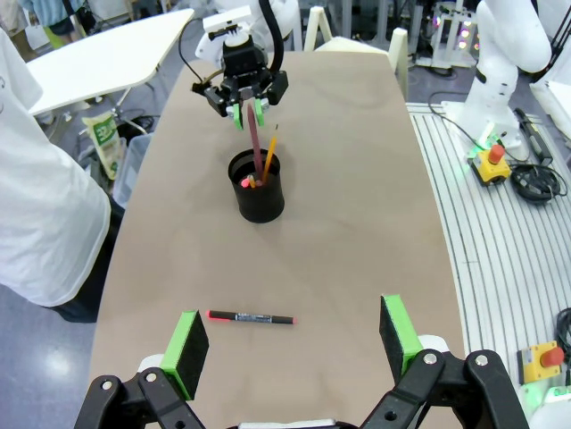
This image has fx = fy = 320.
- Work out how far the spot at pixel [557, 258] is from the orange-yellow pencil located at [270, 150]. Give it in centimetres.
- Somewhere around 73.7 centimetres.
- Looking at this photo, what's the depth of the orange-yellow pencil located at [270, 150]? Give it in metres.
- It's about 0.483 metres away.
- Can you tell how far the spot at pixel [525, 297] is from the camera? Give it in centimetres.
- The spot at pixel [525, 297] sits about 57.4 centimetres away.
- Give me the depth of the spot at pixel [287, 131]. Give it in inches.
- The spot at pixel [287, 131] sits about 26.7 inches away.
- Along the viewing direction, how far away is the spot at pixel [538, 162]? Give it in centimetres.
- Approximately 76.4 centimetres.
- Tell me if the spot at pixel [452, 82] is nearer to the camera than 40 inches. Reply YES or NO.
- NO
